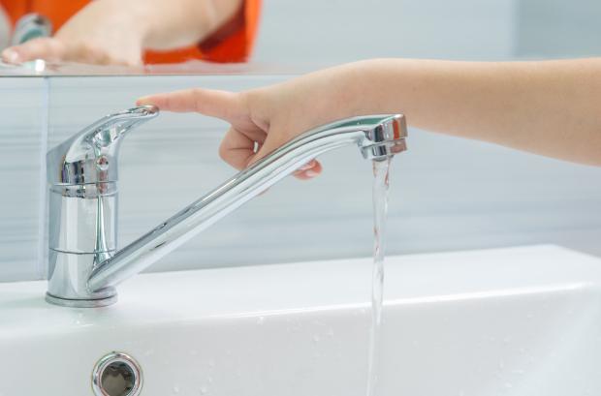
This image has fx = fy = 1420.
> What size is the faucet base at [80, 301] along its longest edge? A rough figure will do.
That's around 0.05 meters.
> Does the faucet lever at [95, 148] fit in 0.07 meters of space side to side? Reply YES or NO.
YES.
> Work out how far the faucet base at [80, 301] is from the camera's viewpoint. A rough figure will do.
The camera is 0.99 meters from the faucet base at [80, 301].
